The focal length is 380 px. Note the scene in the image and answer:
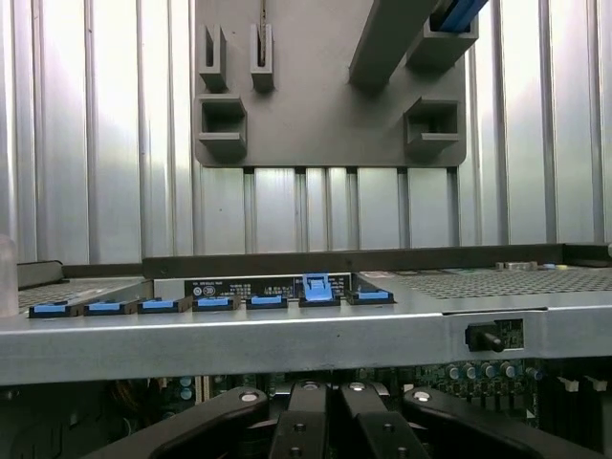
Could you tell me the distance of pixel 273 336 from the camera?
0.121m

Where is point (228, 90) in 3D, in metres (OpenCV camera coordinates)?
(-0.058, -0.109, 0.285)

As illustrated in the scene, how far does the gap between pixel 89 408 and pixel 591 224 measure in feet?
1.205

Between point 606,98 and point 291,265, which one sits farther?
point 606,98

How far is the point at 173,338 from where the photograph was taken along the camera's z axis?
0.392 feet

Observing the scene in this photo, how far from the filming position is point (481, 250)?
0.279 meters

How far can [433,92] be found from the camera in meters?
0.291

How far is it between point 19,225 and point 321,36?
0.891ft

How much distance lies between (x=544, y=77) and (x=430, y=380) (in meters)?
0.254

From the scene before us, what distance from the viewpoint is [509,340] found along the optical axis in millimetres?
124

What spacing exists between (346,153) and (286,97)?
0.207ft

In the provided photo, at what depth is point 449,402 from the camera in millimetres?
97

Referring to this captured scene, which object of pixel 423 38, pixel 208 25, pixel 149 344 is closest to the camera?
pixel 149 344

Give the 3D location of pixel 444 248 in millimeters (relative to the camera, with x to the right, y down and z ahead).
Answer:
(104, 10, 282)

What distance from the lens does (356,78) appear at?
0.283 m

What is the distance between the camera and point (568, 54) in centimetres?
30.0

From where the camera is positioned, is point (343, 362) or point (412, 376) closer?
point (343, 362)

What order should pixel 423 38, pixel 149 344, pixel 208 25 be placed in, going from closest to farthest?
pixel 149 344 → pixel 423 38 → pixel 208 25

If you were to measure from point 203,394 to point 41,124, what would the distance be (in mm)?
237

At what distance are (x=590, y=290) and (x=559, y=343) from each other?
0.048m

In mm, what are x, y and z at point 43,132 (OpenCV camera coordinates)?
(-201, -78, 286)

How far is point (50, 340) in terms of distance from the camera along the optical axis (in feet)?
0.387

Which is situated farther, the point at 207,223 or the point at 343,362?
the point at 207,223
